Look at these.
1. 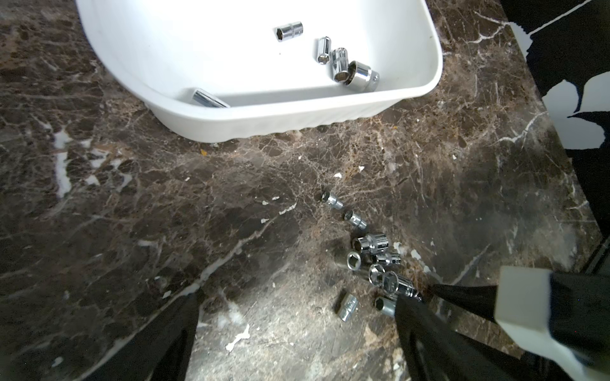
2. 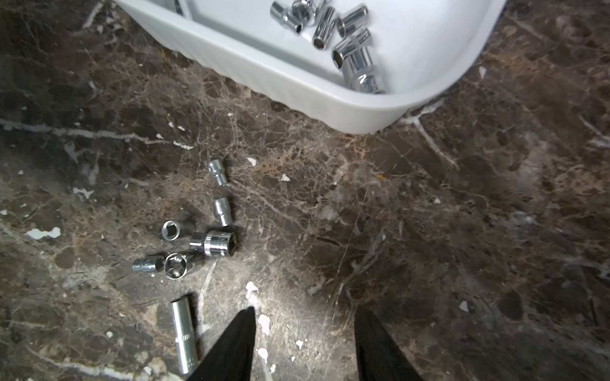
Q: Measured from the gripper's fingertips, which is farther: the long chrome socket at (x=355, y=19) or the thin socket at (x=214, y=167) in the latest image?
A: the long chrome socket
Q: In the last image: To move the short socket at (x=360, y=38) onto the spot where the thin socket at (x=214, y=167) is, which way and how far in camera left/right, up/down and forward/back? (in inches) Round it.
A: left by 4 in, down by 3 in, forward by 0 in
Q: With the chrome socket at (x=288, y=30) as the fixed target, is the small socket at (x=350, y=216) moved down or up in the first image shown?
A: up
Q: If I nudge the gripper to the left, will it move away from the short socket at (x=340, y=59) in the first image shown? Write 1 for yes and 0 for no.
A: 1
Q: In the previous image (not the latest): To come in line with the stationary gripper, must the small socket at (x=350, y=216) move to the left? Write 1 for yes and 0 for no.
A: 1
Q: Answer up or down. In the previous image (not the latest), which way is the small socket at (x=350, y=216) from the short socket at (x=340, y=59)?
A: down
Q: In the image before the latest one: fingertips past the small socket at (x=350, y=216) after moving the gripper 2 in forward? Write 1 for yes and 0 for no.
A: 0
